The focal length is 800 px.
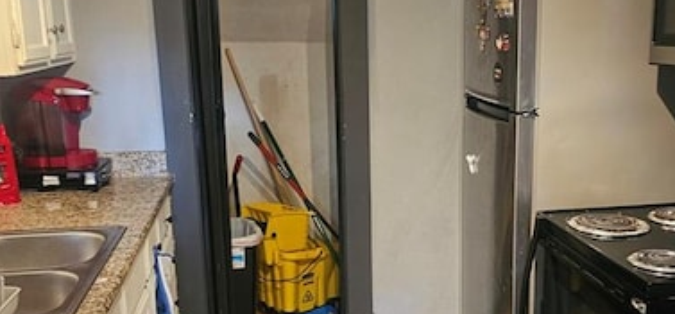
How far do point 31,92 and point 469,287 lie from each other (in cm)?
178

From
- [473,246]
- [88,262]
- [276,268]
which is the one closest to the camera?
[88,262]

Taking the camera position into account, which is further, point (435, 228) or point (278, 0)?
point (278, 0)

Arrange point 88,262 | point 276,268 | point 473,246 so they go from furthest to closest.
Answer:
point 276,268, point 473,246, point 88,262

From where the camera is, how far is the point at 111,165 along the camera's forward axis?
308cm

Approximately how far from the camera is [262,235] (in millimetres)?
3642

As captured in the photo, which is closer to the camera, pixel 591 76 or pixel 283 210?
pixel 591 76

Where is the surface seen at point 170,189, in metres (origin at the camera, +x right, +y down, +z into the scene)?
(-0.63, 0.12, 3.06)

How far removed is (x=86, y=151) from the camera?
2.94 meters

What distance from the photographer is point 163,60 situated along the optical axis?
303cm

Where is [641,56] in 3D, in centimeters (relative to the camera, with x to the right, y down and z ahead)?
(91, -30, 235)

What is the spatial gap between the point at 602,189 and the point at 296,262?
1.64 meters

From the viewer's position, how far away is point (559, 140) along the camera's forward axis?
2.38m

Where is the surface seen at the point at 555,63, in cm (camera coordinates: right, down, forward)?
(65, -28, 234)

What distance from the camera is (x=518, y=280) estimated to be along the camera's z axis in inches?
97.8

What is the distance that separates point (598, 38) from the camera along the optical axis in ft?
7.66

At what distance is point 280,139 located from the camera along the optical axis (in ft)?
13.9

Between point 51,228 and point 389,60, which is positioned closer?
point 51,228

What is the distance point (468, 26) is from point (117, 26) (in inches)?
50.7

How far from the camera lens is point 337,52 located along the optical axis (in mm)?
3097

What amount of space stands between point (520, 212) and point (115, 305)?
4.00 feet

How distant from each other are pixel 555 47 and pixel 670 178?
0.56m

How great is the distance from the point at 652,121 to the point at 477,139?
62 centimetres
